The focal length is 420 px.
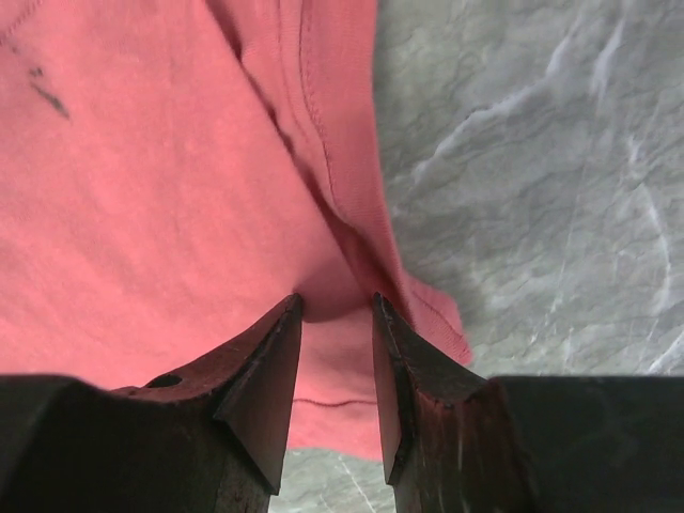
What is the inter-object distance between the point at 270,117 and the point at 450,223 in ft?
0.243

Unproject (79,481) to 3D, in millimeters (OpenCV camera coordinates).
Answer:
(-24, 20, 37)

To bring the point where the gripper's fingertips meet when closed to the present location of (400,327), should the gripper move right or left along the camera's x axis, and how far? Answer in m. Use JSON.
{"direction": "right", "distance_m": 0.018}

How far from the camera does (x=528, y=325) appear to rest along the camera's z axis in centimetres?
18.1

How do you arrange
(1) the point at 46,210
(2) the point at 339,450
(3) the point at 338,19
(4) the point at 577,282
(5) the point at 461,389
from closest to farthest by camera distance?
(5) the point at 461,389 → (3) the point at 338,19 → (1) the point at 46,210 → (4) the point at 577,282 → (2) the point at 339,450

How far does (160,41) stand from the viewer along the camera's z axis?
11.9 centimetres

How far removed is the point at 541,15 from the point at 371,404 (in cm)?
15.6

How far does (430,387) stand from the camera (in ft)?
0.234

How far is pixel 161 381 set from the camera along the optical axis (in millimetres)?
77

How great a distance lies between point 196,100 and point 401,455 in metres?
0.113

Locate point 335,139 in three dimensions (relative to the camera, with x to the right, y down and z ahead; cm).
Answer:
(-0.5, -3.6, 13.1)

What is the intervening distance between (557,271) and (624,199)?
0.118ft

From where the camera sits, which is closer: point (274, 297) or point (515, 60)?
point (515, 60)

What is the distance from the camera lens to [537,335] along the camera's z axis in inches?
7.23

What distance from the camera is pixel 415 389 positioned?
70 millimetres

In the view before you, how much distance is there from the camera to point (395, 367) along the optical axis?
0.085 metres

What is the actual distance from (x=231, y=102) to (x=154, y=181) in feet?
0.123

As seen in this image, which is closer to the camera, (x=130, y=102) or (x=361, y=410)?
(x=130, y=102)

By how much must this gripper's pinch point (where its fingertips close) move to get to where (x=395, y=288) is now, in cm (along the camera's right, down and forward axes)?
(2.2, -0.6, 0.5)

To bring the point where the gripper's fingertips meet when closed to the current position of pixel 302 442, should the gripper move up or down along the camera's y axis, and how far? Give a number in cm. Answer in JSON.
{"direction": "down", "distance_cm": 7.0}

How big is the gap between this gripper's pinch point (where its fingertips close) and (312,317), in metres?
0.015

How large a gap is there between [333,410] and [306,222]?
89mm

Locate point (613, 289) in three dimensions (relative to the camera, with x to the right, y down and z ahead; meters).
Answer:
(0.110, 0.014, 0.173)

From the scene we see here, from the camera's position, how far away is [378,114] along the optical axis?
13.7 cm

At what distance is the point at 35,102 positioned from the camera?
0.416 ft

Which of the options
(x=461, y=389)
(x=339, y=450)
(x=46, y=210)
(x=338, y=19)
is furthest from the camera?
(x=339, y=450)

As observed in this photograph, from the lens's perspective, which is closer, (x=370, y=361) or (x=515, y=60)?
(x=515, y=60)
